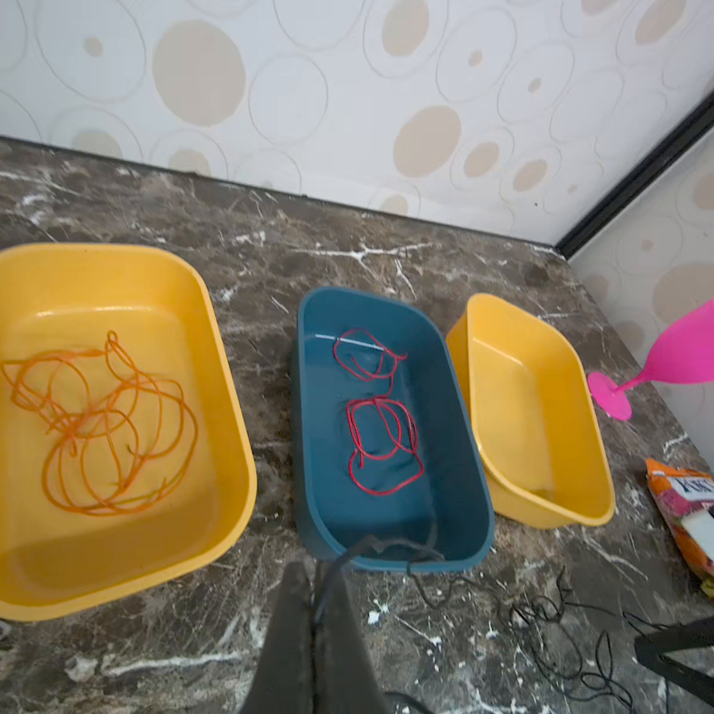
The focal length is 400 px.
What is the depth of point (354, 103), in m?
0.532
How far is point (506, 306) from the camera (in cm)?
50.0
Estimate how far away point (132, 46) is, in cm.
43.0
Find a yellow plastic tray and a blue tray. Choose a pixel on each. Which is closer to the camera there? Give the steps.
Yellow plastic tray: at (39, 561), depth ≈ 25.6 cm
Blue tray: at (440, 511), depth ≈ 36.7 cm
Comparison: 25.6 < 36.7
Closer: yellow plastic tray
